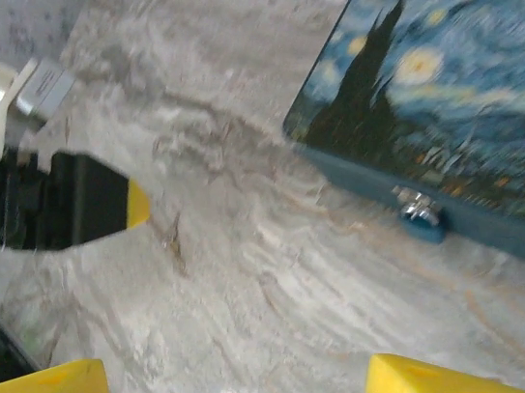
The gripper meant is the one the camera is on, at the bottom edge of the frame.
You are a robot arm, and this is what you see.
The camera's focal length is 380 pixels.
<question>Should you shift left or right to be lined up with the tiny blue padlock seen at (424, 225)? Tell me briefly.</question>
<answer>Pretty sure it's right.</answer>
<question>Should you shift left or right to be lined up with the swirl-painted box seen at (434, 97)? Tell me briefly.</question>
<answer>Pretty sure it's right.</answer>
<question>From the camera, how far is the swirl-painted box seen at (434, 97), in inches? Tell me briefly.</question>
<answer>The swirl-painted box seen at (434, 97) sits about 7 in away.</answer>
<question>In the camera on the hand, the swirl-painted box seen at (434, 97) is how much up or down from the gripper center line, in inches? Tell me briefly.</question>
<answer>2 in up in the wrist view.</answer>
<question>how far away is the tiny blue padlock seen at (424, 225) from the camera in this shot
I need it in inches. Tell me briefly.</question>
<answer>Maybe 9 in.</answer>
